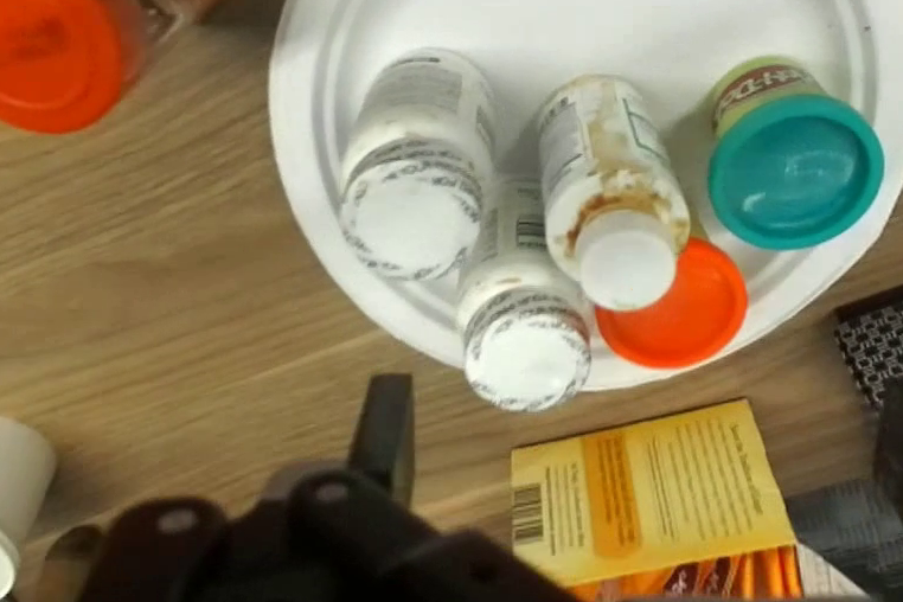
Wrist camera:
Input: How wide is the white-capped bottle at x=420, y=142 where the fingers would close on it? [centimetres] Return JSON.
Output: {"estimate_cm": 4.2}
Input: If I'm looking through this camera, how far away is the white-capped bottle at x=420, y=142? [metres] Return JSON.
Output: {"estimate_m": 0.241}
